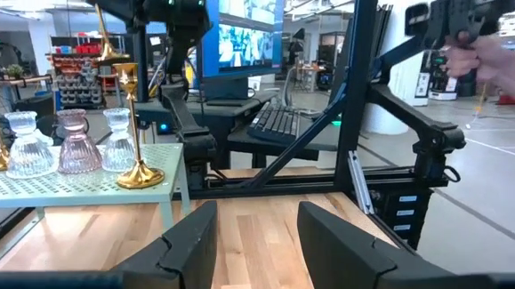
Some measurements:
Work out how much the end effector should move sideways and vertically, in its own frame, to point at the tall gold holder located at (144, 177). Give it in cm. It's 13.4 cm to the left and 10.0 cm down in the gripper's frame.
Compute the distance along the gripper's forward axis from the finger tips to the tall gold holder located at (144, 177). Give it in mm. The tall gold holder located at (144, 177): 272 mm.
